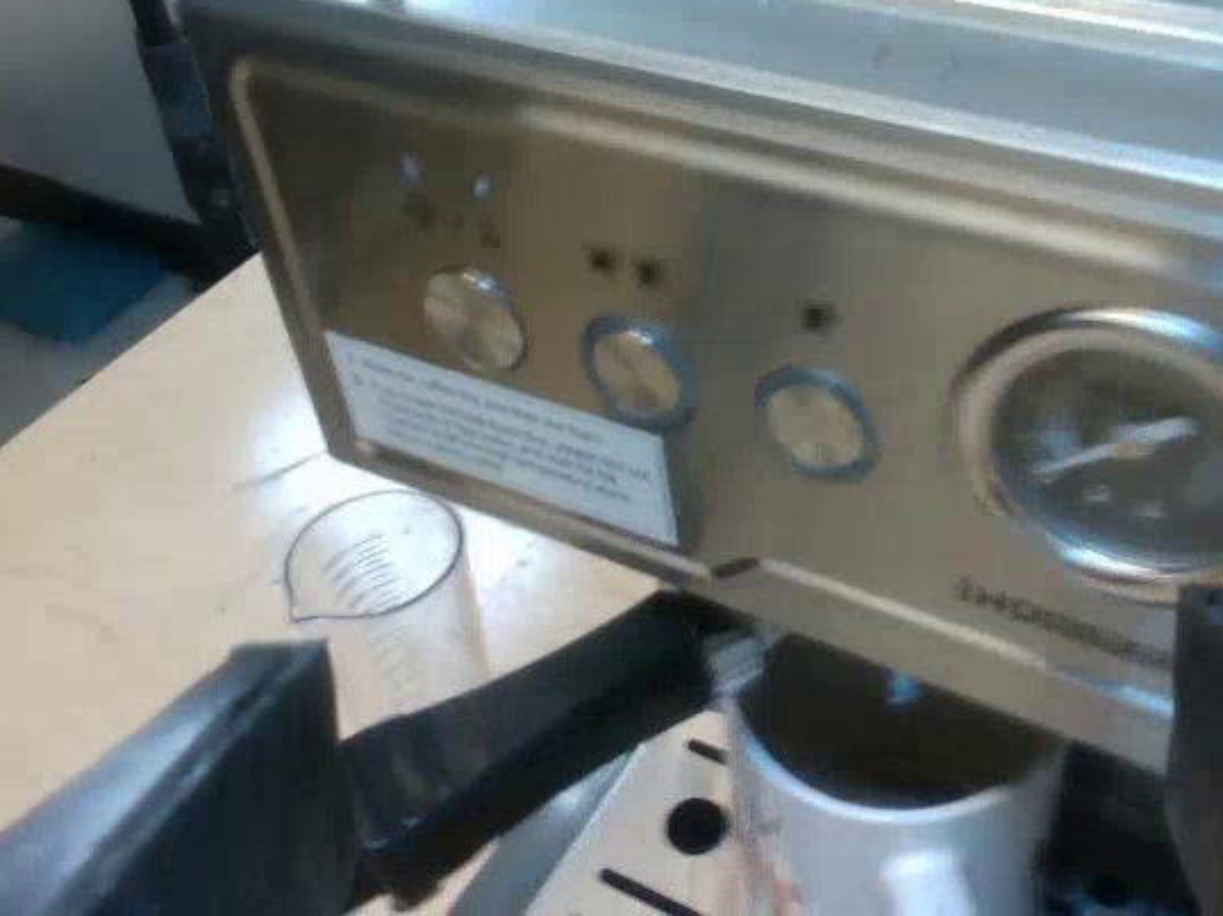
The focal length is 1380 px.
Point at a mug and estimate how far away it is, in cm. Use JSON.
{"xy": [889, 839], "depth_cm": 29.3}
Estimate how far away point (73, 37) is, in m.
1.79
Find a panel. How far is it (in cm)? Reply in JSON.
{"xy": [785, 351], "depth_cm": 19.4}
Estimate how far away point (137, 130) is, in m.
1.86
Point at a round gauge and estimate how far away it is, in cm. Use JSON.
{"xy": [1128, 451], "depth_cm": 18.0}
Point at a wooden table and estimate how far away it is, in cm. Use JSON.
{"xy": [128, 553], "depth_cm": 56.8}
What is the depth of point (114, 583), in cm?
55.6
